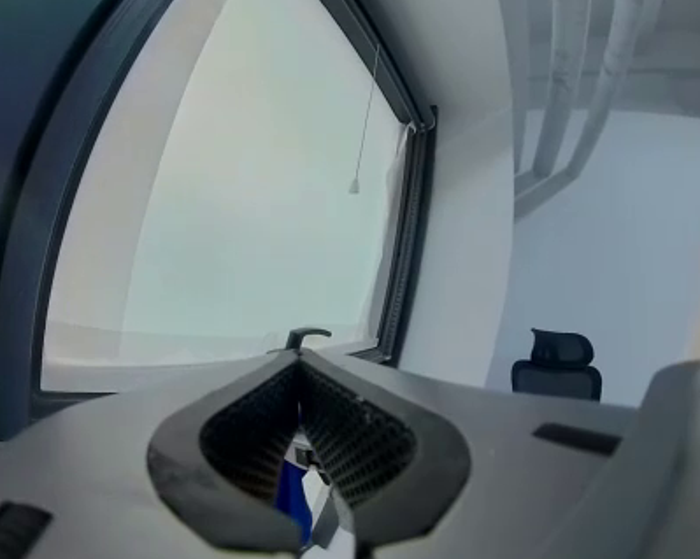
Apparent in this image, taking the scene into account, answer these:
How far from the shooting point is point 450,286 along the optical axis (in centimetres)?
79.6

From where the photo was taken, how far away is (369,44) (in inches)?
17.97

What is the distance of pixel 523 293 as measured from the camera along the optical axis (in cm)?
155.7

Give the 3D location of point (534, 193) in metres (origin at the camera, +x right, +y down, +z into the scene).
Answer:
(1.221, -0.495, 1.552)

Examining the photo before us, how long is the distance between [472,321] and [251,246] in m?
0.650

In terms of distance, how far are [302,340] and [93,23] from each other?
519 millimetres

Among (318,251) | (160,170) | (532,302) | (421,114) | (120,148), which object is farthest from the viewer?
(532,302)

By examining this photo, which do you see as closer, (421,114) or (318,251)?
(318,251)

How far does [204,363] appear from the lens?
0.351m

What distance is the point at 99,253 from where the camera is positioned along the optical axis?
0.648ft

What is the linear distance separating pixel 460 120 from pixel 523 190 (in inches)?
42.97

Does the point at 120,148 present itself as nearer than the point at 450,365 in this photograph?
Yes

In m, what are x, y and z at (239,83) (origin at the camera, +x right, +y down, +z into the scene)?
(-0.149, -0.276, 0.284)

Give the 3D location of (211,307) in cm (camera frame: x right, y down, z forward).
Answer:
(-19.0, 4.6, 34.2)

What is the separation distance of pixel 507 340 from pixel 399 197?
1265mm

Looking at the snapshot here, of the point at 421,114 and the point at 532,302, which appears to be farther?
the point at 532,302

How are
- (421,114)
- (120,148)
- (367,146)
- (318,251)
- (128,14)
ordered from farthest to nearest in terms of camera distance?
(421,114)
(367,146)
(318,251)
(120,148)
(128,14)

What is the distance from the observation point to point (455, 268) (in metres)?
0.793

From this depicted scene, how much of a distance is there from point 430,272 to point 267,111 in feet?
2.145

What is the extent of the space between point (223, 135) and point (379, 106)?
54.5cm

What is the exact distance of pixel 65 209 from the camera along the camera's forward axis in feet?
0.427

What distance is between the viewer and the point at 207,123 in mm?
264

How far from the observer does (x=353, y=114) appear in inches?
21.65
